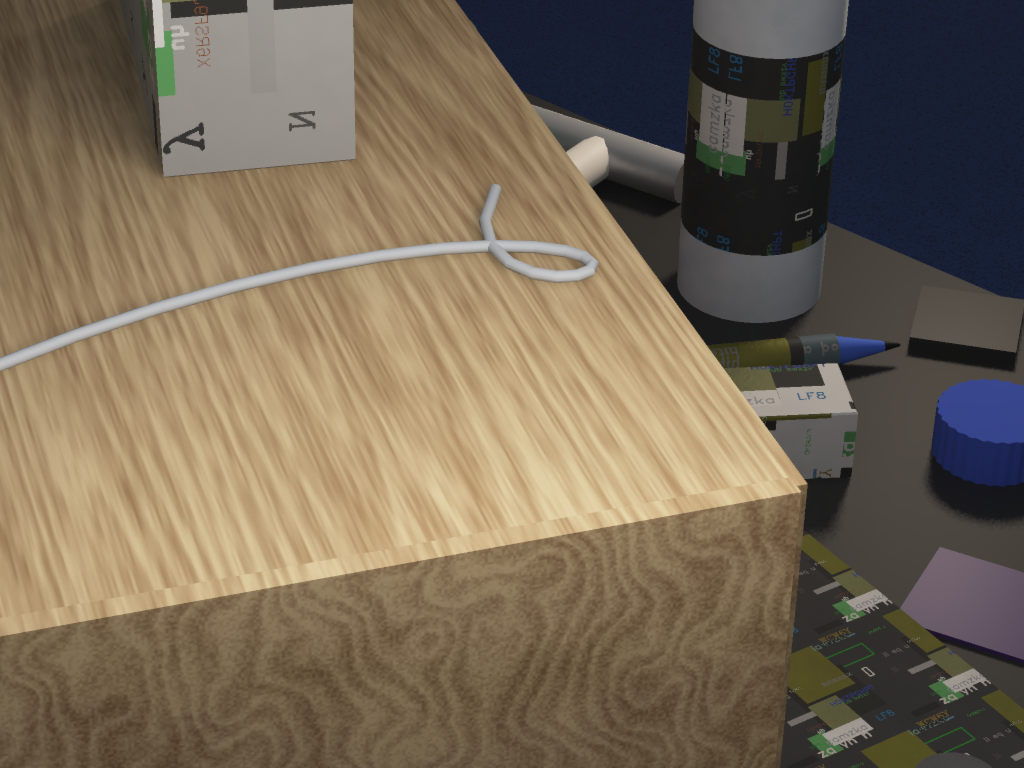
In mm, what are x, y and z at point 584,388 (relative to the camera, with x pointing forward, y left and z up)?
(724, -21, -1)

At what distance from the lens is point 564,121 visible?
144.4 centimetres

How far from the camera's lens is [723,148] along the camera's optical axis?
126.6 centimetres

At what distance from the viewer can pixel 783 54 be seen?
4.040ft

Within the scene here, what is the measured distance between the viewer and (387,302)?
762mm

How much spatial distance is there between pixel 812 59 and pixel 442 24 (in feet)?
1.168

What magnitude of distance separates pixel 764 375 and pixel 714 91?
15.1 cm

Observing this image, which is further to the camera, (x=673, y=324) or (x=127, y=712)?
(x=673, y=324)

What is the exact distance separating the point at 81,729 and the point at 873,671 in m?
0.488

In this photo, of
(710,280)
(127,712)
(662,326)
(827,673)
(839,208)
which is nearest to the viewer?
(127,712)

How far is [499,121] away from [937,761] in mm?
262

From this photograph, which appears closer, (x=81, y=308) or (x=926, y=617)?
(x=81, y=308)

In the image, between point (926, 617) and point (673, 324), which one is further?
point (926, 617)

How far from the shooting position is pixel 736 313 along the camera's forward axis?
131.2 centimetres

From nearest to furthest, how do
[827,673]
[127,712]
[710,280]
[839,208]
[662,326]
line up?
[127,712] → [662,326] → [827,673] → [710,280] → [839,208]

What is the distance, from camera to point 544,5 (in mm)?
3301

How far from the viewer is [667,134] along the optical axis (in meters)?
3.000

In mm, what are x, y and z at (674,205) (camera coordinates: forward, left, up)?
(1418, -91, 100)

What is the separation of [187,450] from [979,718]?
1.494 ft

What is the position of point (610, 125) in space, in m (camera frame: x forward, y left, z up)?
(3.017, -0.117, 0.307)

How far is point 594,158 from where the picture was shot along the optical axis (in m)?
1.416

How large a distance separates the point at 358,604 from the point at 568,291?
0.153 meters

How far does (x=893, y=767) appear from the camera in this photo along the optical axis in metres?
1.009
